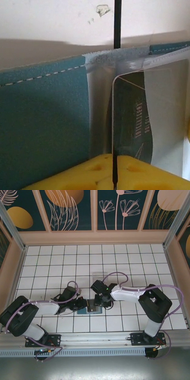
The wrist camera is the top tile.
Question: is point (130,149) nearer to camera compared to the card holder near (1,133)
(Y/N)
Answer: N

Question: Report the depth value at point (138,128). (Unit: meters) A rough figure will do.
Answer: The depth is 0.11 meters.

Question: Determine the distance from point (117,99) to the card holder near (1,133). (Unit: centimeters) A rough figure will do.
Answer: Straight line: 4 centimeters.

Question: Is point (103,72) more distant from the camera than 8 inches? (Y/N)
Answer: N

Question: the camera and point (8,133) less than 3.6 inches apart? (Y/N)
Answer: Y

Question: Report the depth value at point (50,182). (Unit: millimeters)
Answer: Somewhere near 72 millimeters.

